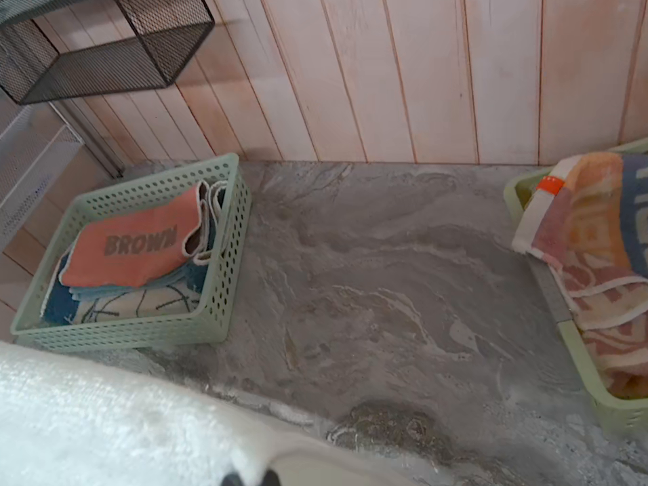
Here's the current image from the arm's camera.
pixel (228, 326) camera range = 57 cm.
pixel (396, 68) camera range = 55 cm.
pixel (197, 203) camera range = 63 cm.
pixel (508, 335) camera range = 47 cm.
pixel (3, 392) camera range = 15 cm.
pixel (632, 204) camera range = 47 cm.
